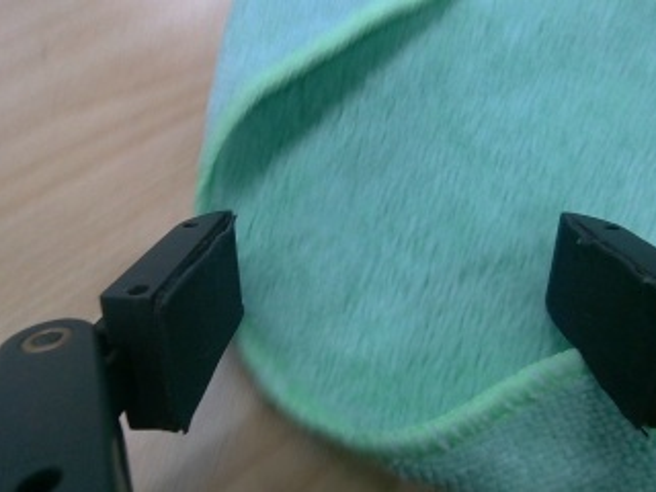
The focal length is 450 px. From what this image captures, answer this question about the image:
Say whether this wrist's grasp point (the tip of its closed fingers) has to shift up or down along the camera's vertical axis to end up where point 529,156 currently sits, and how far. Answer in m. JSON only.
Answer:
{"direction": "up", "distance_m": 0.023}

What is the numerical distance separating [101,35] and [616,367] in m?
0.17

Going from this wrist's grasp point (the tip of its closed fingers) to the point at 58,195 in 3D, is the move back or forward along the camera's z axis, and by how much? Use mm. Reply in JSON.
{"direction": "forward", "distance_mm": 18}

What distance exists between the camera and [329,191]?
104 mm

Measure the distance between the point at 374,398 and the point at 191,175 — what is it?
0.08 metres

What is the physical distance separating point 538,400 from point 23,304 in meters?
0.12

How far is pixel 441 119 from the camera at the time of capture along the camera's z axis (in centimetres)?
10.9

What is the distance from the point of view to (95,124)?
0.14m

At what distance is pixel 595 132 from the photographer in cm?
10.5

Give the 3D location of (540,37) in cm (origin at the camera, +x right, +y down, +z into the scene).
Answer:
(5.8, -5.7, 11.6)

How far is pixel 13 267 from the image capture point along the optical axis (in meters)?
0.12

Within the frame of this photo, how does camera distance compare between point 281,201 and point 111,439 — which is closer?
point 111,439

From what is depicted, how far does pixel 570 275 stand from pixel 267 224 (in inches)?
2.59

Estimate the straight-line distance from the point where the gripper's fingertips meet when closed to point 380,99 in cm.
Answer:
4.0

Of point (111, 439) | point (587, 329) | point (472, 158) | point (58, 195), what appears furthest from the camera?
point (58, 195)

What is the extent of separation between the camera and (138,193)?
0.13 meters

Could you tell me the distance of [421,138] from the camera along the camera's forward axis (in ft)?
0.35

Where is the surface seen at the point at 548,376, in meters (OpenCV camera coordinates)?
(0.044, 0.026, 0.084)

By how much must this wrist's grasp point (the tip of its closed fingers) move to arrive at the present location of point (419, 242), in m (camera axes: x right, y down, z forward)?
(0.000, -0.003, -0.013)

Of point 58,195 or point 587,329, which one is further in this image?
point 58,195

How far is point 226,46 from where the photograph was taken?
133 mm

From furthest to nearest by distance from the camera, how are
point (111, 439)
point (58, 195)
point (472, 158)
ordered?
point (58, 195), point (472, 158), point (111, 439)

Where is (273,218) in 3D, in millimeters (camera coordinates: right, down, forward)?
(-12, -6, 104)

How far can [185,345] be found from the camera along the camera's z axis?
7.5cm

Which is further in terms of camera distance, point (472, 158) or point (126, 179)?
point (126, 179)

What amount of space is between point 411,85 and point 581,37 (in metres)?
0.05

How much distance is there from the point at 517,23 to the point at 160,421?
127mm
